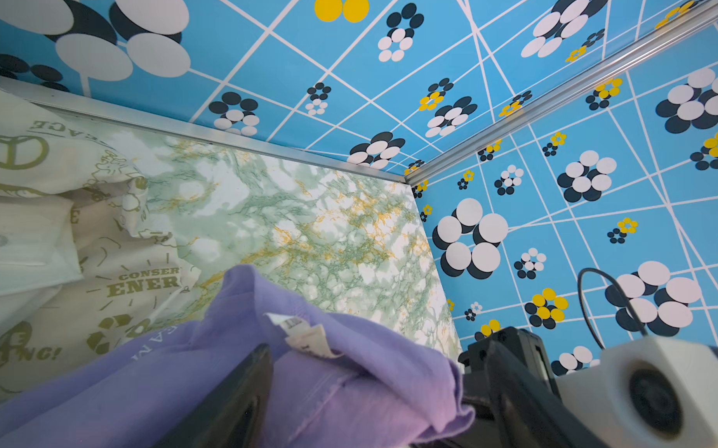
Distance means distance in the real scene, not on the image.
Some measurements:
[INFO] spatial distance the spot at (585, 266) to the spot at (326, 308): 0.593 m.
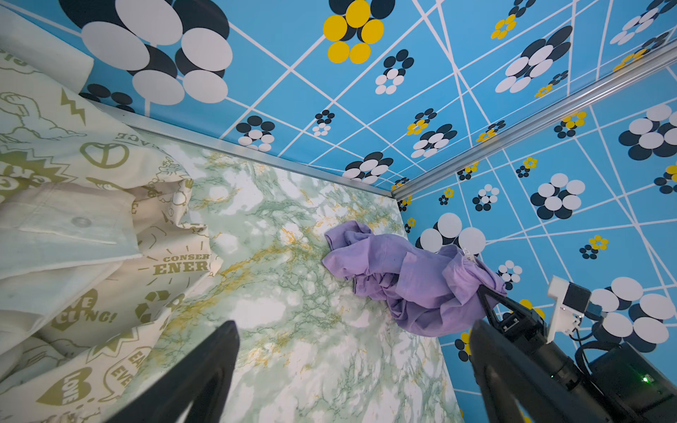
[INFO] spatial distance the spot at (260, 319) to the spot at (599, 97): 0.870 m.
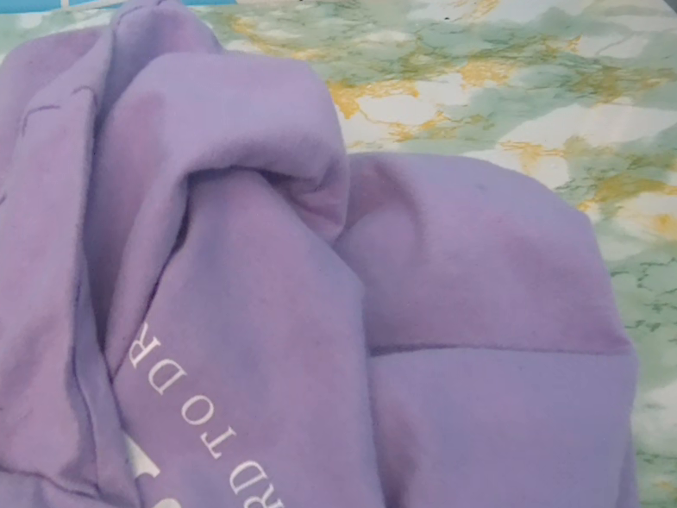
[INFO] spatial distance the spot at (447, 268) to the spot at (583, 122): 0.158 m.
